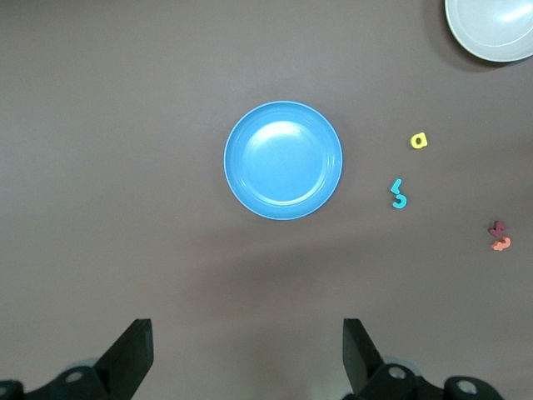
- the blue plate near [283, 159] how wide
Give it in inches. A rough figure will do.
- Something like 8 inches.
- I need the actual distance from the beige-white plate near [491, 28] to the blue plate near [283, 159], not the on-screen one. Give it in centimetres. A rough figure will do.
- My estimate is 39 centimetres.
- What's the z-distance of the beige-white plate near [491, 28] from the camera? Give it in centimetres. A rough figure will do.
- Estimated at 51 centimetres.
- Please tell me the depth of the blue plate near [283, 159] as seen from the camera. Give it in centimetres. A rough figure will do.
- I'd estimate 55 centimetres.
